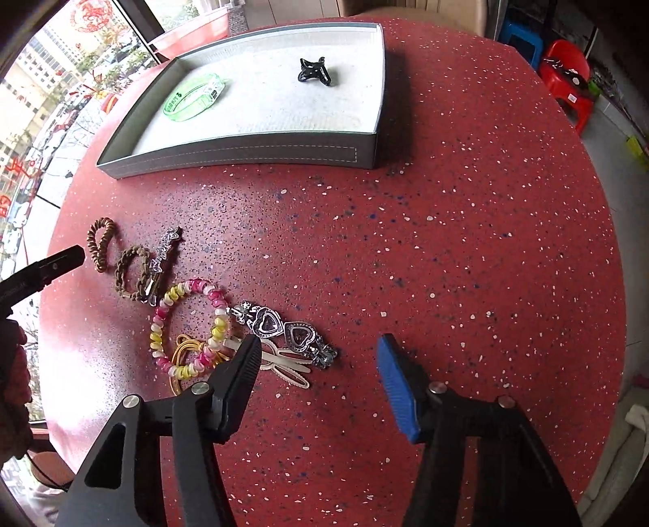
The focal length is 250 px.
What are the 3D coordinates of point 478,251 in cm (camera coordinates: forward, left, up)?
(13.6, -10.3, 1.6)

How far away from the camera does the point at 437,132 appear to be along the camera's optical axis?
159 millimetres

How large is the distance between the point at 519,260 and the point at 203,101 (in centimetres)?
31.8

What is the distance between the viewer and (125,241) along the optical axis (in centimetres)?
18.2

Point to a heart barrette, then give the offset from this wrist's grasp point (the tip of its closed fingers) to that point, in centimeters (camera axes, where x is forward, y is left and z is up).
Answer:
(283, 330), offset (0.9, 2.1, 0.6)

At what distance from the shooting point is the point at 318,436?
5.00 inches

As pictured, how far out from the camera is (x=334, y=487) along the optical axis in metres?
0.117

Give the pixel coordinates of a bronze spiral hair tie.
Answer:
[99, 241]

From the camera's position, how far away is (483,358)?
0.122 m

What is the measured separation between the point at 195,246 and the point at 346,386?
139 mm

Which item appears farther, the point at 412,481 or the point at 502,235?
the point at 502,235

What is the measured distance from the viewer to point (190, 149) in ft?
0.508

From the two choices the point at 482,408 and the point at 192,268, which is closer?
the point at 482,408

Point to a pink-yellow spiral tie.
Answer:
(188, 328)

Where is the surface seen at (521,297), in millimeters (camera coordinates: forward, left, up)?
(125, -135, -14)

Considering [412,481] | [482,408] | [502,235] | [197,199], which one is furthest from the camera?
[197,199]

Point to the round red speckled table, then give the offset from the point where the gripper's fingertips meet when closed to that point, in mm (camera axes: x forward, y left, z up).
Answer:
[466, 226], offset (11, -96, 69)

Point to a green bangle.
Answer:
(193,97)

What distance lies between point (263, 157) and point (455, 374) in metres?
0.192

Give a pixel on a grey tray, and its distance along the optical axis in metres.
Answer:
[243,156], 0.164 metres

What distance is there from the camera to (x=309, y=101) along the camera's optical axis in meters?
0.179

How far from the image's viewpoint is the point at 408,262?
142mm

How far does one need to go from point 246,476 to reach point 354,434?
8.3 centimetres
